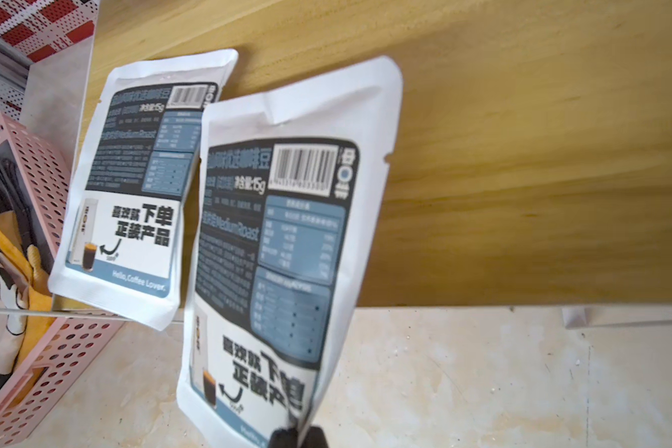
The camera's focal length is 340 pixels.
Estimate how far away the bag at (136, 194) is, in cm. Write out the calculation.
Actual size ≈ 12.6 cm
Endpoints: (109, 311), (168, 59)
Size in pixels = sqrt((168 - 109)^2 + (311 - 59)^2) = 259 px
Depth = focal length * actual size / size in pixels = 340 * 12.6 / 259 = 16.5 cm
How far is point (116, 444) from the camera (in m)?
0.369
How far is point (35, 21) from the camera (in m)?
0.563
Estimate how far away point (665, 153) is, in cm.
9.7
